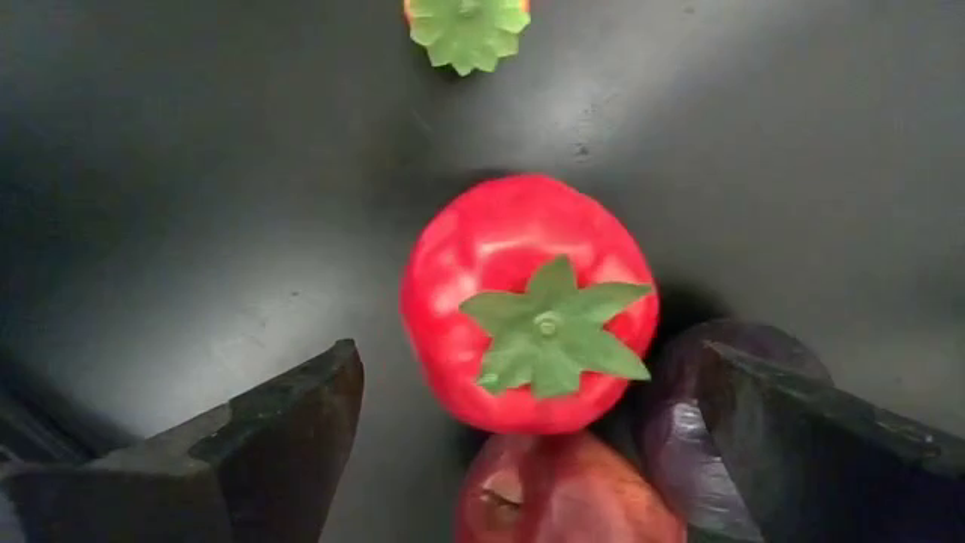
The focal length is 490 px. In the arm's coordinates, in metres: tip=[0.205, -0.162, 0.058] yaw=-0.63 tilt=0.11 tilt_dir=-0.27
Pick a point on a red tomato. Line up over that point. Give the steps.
Red tomato: pixel (520, 220)
Where the gripper would land: (531, 361)
Error right in the picture ≈ -0.001 m
Error up in the picture ≈ 0.029 m
Picture right, in the arm's axes = (cos(yaw), sin(yaw)) = (cos(-0.63), sin(-0.63)) = (0.808, -0.589)
Picture up, in the arm's axes = (-sin(yaw), cos(yaw)) = (0.589, 0.808)
Move = error right × picture right + error up × picture up = -0.001 × (0.808, -0.589) + 0.029 × (0.589, 0.808) = (0.016, 0.024) m
Target = tip + move = (0.205, -0.162) + (0.016, 0.024) = (0.221, -0.138) m
Distance to move = √(0.016² + 0.024²) = 0.029 m
Lined up to begin with (within 0.02 m)? 0.029 ≥ 0.02, so no
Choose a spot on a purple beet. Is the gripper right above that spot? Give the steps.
Purple beet: pixel (679, 451)
Where the gripper would land: (531, 361)
Error right in the picture ≈ 0.044 m
Error up in the picture ≈ -0.036 m
Picture right, in the arm's axes = (cos(yaw), sin(yaw)) = (cos(-0.63), sin(-0.63)) = (0.808, -0.589)
Picture up, in the arm's axes = (-sin(yaw), cos(yaw)) = (0.589, 0.808)
Move = error right × picture right + error up × picture up = 0.044 × (0.808, -0.589) + (-0.036) × (0.589, 0.808) = (0.014, -0.055) m
Target = tip + move = (0.205, -0.162) + (0.014, -0.055) = (0.219, -0.217) m
Distance to move = √(0.014² + (-0.055)²) = 0.057 m
Lined up (within 0.02 m)? 0.057 ≥ 0.02, so no
